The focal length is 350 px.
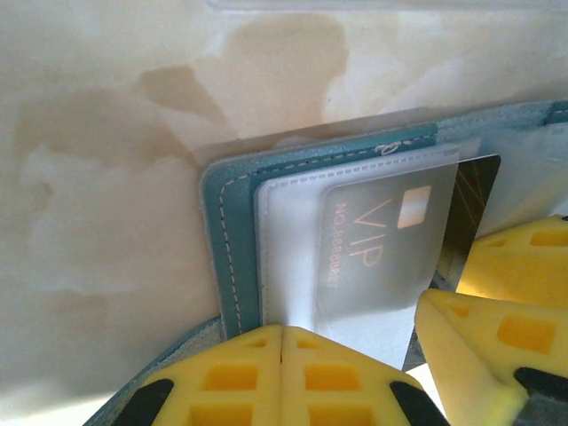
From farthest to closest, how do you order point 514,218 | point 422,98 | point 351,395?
point 514,218
point 422,98
point 351,395

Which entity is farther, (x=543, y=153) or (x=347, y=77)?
(x=543, y=153)

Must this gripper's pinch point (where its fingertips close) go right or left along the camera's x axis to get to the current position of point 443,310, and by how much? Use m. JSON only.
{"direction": "right", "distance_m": 0.042}

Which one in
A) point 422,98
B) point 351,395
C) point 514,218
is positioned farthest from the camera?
point 514,218

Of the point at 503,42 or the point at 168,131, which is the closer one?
the point at 168,131

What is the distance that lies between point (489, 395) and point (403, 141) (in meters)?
0.056

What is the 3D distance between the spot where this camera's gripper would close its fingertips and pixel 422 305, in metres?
0.041

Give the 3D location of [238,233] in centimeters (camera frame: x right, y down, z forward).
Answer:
(-0.9, 0.4, 7.5)

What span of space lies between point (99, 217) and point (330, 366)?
5.4 centimetres

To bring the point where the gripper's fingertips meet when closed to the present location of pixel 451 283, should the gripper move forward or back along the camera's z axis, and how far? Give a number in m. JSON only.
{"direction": "forward", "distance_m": 0.018}

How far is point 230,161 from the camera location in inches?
2.70

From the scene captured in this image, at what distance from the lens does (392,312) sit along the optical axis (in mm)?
107

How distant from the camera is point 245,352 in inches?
2.96

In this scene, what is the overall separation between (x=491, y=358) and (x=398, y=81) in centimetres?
6.2

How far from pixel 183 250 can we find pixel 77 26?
0.144 feet

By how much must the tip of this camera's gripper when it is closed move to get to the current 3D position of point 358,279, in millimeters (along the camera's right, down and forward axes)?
(21, -17, 0)

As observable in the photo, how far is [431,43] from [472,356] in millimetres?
69

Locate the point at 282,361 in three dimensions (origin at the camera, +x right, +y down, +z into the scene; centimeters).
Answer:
(0.1, 3.0, 7.2)

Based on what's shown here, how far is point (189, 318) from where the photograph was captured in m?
0.085

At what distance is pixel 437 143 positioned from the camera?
0.277 feet

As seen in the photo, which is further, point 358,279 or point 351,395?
point 358,279

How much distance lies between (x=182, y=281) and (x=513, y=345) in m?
0.073

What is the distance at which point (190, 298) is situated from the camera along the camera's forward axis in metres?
0.082

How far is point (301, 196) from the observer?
0.246 feet

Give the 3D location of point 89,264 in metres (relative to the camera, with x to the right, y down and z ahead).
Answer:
(-0.037, 0.009, 0.068)

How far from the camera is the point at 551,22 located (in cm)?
8.9

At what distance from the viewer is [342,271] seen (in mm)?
90
